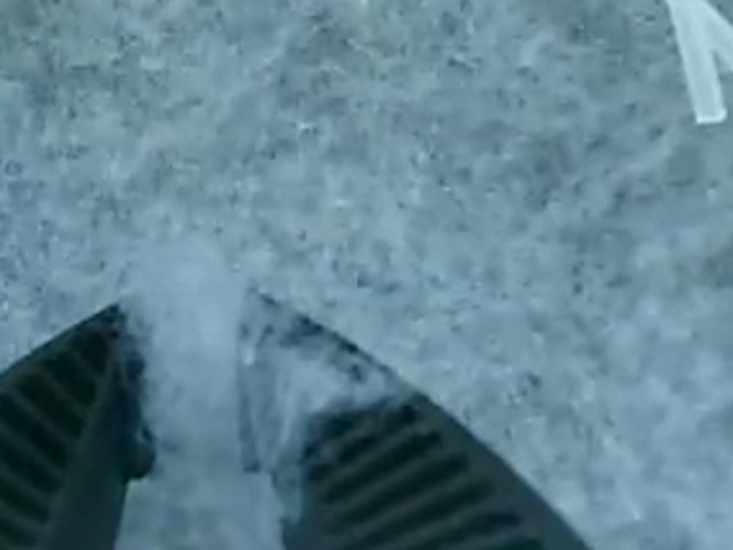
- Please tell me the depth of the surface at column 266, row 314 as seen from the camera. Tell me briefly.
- Somewhere near 5.1 inches.
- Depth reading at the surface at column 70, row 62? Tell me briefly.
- 5.2 inches from the camera.
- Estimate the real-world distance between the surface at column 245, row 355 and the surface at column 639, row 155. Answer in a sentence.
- The distance is about 2.0 inches.
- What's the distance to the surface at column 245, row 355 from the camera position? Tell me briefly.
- 4.9 inches.
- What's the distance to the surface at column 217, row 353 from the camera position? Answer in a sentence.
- The surface at column 217, row 353 sits about 5.1 inches away.
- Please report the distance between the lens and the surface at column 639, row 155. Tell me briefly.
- 5.4 inches.
